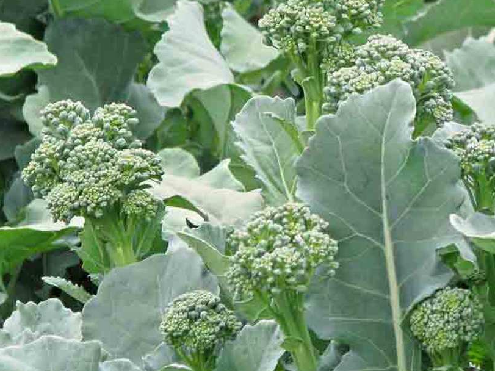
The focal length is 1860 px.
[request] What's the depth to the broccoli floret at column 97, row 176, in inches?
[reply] I'd say 37.7 inches.
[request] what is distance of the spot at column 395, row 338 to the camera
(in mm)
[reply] The camera is 956 millimeters from the spot at column 395, row 338.
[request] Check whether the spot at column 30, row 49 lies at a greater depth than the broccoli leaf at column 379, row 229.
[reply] Yep
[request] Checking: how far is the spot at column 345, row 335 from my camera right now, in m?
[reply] Its depth is about 0.957 meters.
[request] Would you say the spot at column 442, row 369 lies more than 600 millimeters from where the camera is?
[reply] Yep
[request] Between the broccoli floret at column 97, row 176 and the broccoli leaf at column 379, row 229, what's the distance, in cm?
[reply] Roughly 14.8 centimeters in a straight line.
